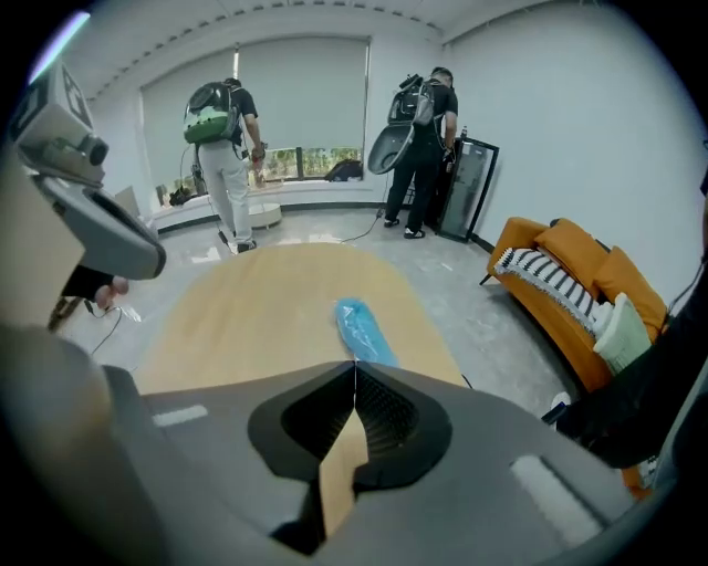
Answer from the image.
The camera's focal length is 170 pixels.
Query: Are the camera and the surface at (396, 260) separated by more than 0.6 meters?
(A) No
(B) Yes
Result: (B) Yes
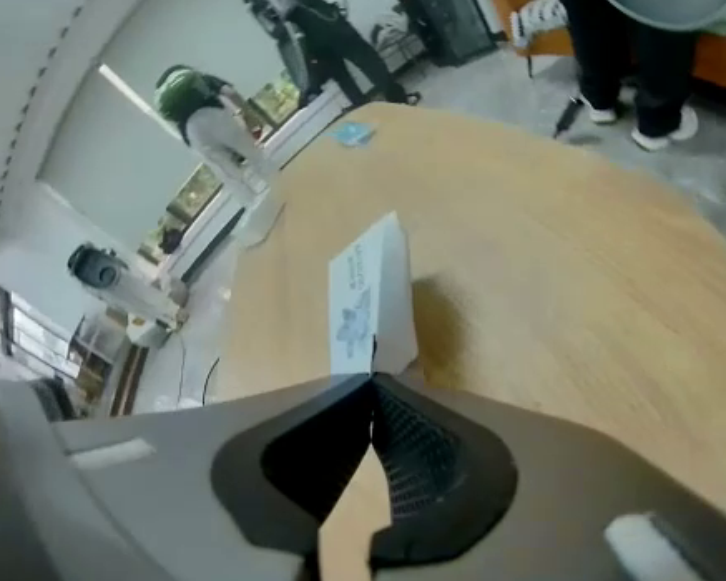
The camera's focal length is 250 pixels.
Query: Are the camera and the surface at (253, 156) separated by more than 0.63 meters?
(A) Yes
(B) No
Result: (A) Yes
